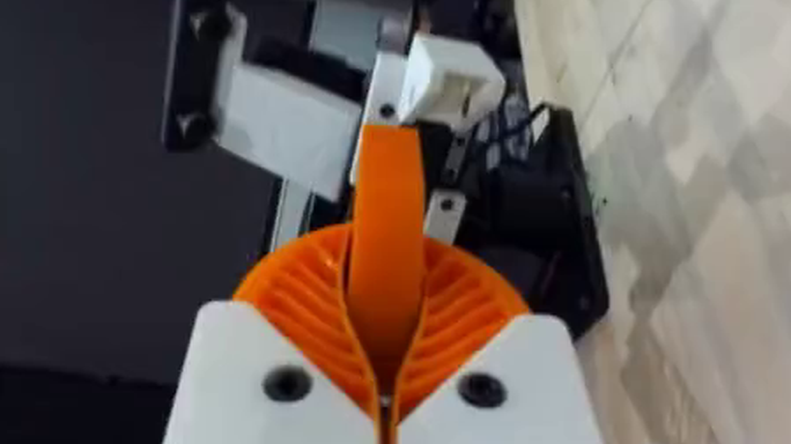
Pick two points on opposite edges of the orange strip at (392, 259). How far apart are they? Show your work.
Real size ≈ 2.0 cm
Endpoints: (349, 259), (423, 259)
Size in pixels = 423 - 349 = 74 px
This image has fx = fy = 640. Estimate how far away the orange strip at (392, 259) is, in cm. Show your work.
Distance from the camera = focal length × real size / size in pixels = 640 × 2.0 / 74 = 17.3 cm
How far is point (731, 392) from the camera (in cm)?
31.7
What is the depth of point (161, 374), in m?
2.059
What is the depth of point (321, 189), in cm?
38.7
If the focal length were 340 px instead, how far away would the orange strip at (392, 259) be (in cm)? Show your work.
Distance from the camera = focal length × real size / size in pixels = 340 × 2.0 / 74 = 9.2 cm
